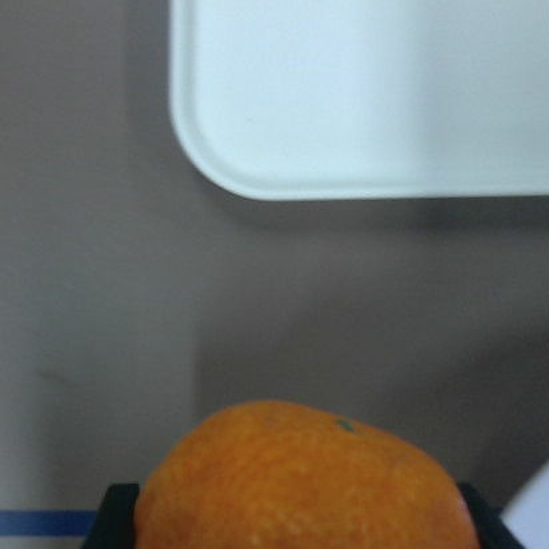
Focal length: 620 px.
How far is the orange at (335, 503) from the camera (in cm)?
13.7
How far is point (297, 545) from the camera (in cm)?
12.3
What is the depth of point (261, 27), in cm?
21.0
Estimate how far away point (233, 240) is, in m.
0.218
